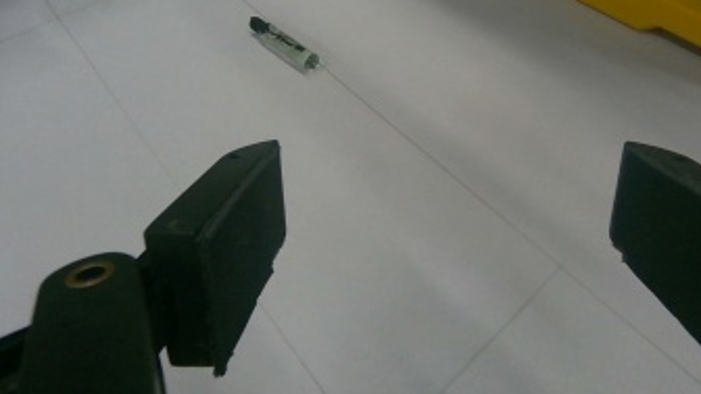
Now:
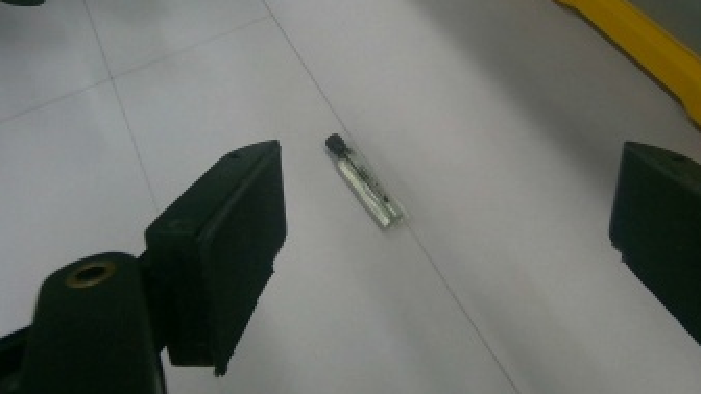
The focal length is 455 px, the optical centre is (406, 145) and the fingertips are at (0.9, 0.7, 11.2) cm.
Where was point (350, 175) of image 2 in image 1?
[272, 41]
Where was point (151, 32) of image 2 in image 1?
out of view
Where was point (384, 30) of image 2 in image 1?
out of view
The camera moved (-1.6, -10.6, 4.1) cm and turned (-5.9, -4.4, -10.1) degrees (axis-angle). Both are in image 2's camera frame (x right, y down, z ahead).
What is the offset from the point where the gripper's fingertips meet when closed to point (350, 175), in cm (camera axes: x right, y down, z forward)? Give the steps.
Same point in image 1: (272, 41)
Lens distortion: small
With the camera's turn undone = (272, 41) rotated by (5.9, 4.4, 10.1) degrees = (330, -27)
Shift in y = -27 − 175 = -202 px
Pixels from centre = -27 − 145 = -172 px
Depth = (focal length × move down − pixels from centre × move ahead) / shift = (455 × (-10.6) − (-172) × 4.1) / (-202) = (-4823 − (-705.2)) / (-202) = -4117.8 / (-202) = 20.4 cm
Right of the camera = (x − centre x) × depth / focal length = (350 − 406) × 20.4 / 455 = -2.5 cm
Down from the camera = (y − centre y) × depth / focal length = (175 − 145) × 20.4 / 455 = 1.3 cm
From the fingertips = (right, down, depth) − fingertips = (-2.5, 1.3, 20.4) − (0.9, 0.7, 11.2) = (-3.4, 0.6, 9.2) cm
Between the fingers? no
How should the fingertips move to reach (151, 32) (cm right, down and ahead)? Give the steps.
Same point in image 1: out of view, so can't triangulate
Estimated depth ≈ 25.7 cm
Right of the camera = (x − centre x) × depth / focal length = (151 − 406) × 25.7 / 455 = -14.4 cm
Down from the camera = (y − centre y) × depth / focal length = (32 − 145) × 25.7 / 455 = -6.4 cm
From the fingertips = (right, down, depth) − fingertips = (-14.4, -6.4, 25.7) − (0.9, 0.7, 11.2) = (-15.3, -7.1, 14.5) cm
Between the fingers? no
